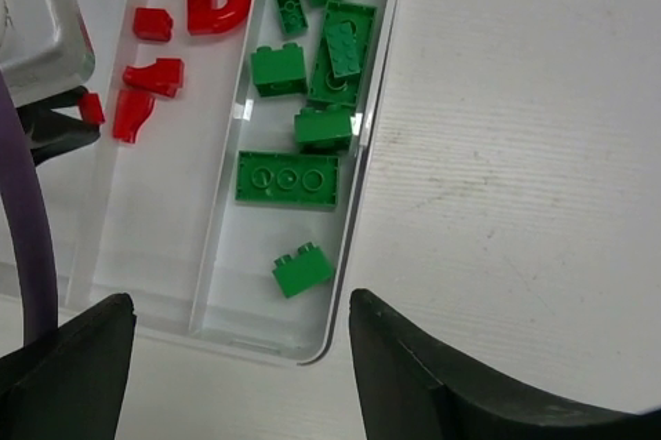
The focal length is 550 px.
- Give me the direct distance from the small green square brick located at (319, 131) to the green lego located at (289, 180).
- 4.7 centimetres.
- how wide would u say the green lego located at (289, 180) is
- 3.2 centimetres.
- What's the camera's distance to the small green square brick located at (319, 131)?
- 30.6 centimetres.
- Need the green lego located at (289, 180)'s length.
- 6.3 centimetres.
